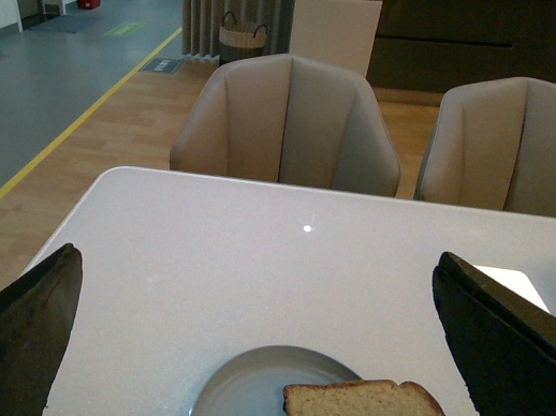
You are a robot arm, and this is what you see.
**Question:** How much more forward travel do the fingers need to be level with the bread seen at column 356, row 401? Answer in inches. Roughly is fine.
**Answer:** 7 inches

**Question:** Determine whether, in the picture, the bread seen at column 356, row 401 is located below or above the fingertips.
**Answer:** below

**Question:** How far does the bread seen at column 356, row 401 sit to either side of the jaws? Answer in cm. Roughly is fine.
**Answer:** 13 centimetres right

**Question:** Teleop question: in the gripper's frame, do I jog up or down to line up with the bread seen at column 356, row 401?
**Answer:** down

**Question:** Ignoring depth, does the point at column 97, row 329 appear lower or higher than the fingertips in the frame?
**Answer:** lower

